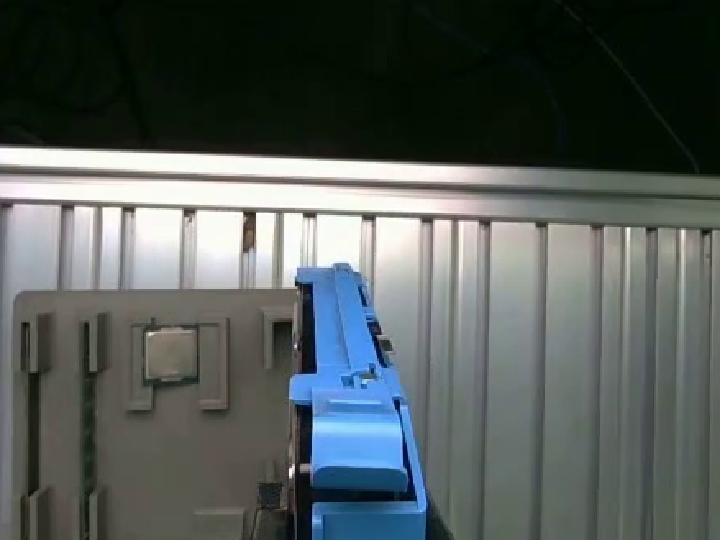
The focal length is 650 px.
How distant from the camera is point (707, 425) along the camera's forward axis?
1.532ft

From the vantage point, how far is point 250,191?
42.6cm

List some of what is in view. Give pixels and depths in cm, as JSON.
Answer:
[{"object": "small square chip", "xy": [169, 348], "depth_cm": 40.0}, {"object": "grey plastic tray", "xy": [81, 419], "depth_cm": 38.2}, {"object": "ribbed metal counter", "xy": [604, 384], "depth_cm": 45.8}]

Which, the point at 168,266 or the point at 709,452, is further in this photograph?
the point at 709,452

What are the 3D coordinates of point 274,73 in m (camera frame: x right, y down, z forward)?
(-0.165, -0.379, 1.235)

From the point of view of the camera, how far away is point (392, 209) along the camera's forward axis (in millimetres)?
438

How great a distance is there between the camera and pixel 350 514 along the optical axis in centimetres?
11.5

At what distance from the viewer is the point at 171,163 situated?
0.42 metres

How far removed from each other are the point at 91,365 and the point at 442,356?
8.88 inches

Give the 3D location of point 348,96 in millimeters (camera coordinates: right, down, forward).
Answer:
(-24, -336, 1254)

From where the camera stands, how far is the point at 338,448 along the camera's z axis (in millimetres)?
116

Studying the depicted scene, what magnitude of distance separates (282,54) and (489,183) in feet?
2.95

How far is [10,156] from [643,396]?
0.46 meters

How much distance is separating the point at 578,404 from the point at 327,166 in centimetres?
23.5

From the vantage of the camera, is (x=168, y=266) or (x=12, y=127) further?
(x=12, y=127)

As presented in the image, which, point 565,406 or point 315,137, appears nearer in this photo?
point 565,406

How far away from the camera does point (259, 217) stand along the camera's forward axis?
16.81 inches

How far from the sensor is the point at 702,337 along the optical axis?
0.47 meters
